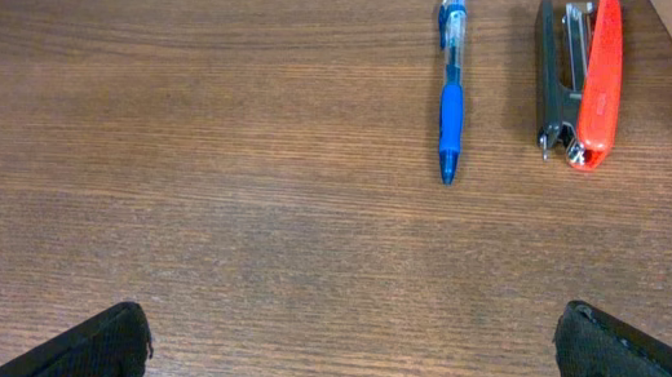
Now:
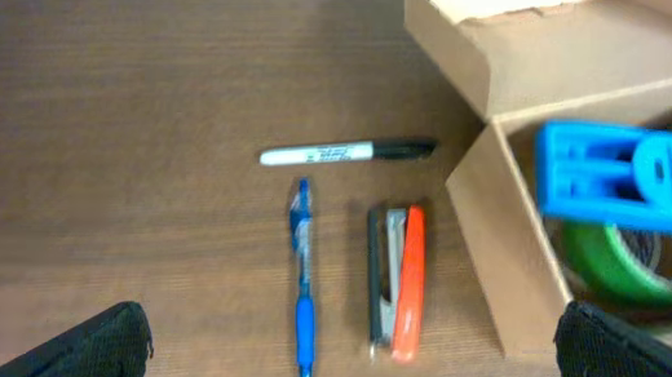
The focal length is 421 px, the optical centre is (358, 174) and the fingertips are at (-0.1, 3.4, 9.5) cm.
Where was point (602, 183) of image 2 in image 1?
out of view
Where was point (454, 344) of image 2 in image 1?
[666, 165]
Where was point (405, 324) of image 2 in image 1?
[596, 108]
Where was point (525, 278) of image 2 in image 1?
out of view
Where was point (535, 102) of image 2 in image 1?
out of view
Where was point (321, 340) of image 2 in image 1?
[470, 137]
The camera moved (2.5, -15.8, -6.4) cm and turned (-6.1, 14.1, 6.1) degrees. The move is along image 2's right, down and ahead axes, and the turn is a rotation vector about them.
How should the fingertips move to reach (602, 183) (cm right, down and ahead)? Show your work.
Same point in image 1: out of view, so can't triangulate
Depth ≈ 23.4 cm
Right of the camera ≈ 13.7 cm
Down from the camera ≈ 0.6 cm
Offset = (right, down, depth) - fingertips = (13.7, 0.6, 23.4) - (-0.1, 3.4, 9.5) = (13.8, -2.8, 13.9) cm
Is that point where the fingertips would close? no
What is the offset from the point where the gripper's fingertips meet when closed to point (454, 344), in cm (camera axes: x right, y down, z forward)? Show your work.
Same point in image 1: (666, 165)
Lens distortion: small
Without the rotation = (666, 165) rotated by (6.1, -14.1, -6.1) degrees = (527, 100)
Parallax in y = 100 - 344 = -244 px
Pixels from centre = 100 - 174 = -74 px
Depth = (focal length × move down - pixels from centre × move ahead) / parallax = (421 × (-15.8) - (-74) × (-6.4)) / (-244) = (-6651.8 - 473.6) / (-244) = -7125.4 / (-244) = 29.2 cm
Right of the camera = (x - centre x) × depth / focal length = (454 - 358) × 29.2 / 421 = 6.7 cm
Down from the camera = (y - centre y) × depth / focal length = (344 - 174) × 29.2 / 421 = 11.8 cm
Offset = (right, down, depth) - fingertips = (6.7, 11.8, 29.2) - (-0.1, 3.4, 9.5) = (6.8, 8.4, 19.7) cm
Is that point where the fingertips would close? no
